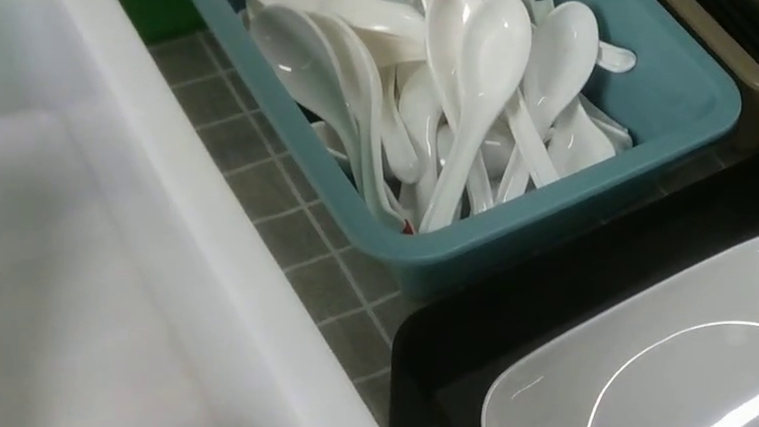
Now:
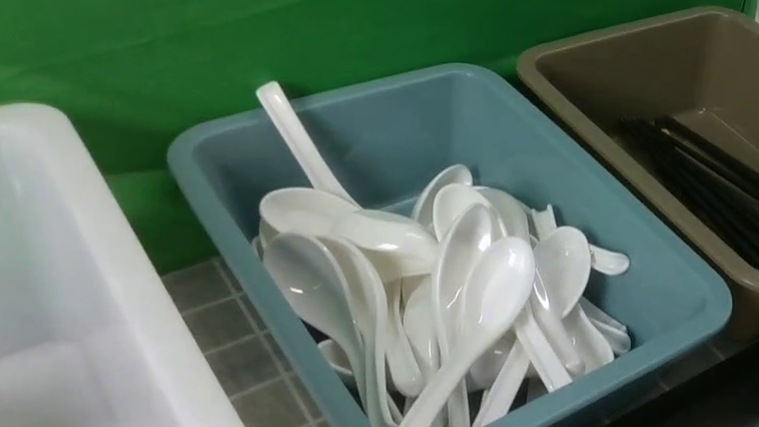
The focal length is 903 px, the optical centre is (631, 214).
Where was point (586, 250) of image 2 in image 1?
[592, 37]
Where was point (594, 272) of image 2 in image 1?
[598, 67]
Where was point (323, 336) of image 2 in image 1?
[316, 117]
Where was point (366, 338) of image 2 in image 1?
[361, 121]
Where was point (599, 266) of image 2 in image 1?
[604, 62]
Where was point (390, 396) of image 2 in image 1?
[386, 182]
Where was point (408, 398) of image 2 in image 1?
[404, 184]
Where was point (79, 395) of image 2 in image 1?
[64, 163]
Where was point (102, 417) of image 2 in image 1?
[89, 186]
